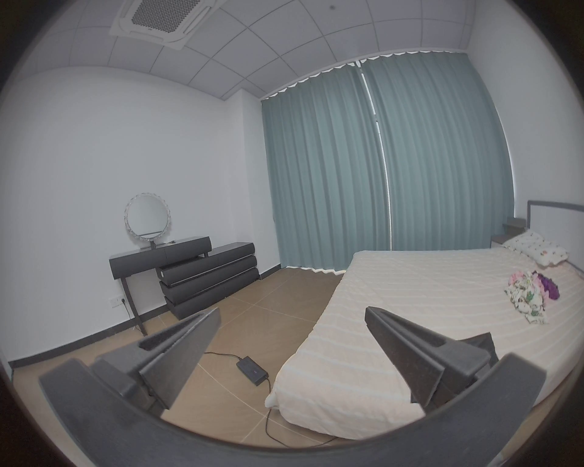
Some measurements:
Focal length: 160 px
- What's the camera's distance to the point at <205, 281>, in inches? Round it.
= 59
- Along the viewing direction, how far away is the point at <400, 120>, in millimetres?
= 1331
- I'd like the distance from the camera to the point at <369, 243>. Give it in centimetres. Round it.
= 183
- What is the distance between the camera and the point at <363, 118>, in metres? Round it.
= 1.54
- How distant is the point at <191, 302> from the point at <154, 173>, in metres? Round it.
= 1.41
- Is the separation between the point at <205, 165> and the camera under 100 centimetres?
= nope
